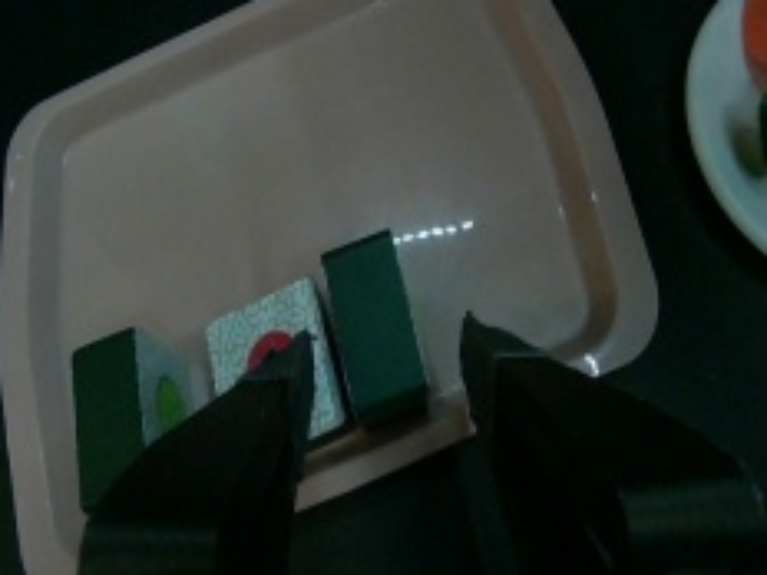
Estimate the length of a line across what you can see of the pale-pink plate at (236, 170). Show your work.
True size ≈ 23.6 cm
Edge pixels: (1, 373), (603, 115)
Size in the image = √((603 - 1)² + (373 - 115)²) = 655 px
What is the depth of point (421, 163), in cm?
20.9
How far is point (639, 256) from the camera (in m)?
0.181
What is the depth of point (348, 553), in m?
0.172
